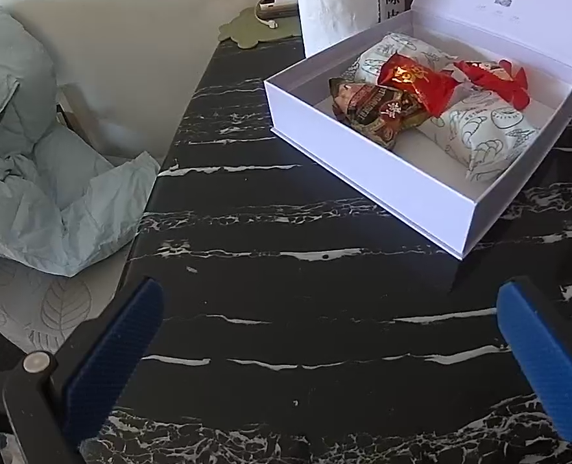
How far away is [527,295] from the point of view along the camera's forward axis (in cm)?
9.3

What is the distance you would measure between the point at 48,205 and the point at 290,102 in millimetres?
576

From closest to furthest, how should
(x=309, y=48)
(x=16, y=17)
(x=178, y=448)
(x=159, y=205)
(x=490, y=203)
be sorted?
1. (x=178, y=448)
2. (x=490, y=203)
3. (x=159, y=205)
4. (x=309, y=48)
5. (x=16, y=17)

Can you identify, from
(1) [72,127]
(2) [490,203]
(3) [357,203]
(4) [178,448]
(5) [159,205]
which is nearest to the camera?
(4) [178,448]

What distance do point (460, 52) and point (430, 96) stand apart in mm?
131

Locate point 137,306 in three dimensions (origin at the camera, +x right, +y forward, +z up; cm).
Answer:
(-4.0, 10.2, -2.1)

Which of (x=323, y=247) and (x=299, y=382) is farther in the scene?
(x=323, y=247)

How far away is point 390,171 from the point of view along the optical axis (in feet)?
0.886

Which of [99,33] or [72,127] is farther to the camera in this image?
[72,127]

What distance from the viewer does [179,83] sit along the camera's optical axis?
75.4 cm

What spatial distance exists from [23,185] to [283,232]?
571 mm

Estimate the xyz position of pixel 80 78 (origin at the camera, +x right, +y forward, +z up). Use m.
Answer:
(-0.471, 0.756, 0.317)

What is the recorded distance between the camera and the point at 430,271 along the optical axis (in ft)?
0.867

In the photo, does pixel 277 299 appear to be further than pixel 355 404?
Yes

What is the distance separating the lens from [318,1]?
35.8cm

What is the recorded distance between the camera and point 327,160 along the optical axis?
1.092ft

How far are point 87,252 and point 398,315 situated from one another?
0.575 meters

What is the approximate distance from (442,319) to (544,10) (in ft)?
1.069

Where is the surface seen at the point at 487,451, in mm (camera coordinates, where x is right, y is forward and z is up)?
(108, 183, -133)

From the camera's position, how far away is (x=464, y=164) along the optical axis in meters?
0.301

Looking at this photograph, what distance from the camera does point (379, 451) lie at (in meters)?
0.200

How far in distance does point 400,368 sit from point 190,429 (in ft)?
0.445

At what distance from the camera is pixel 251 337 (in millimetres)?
260
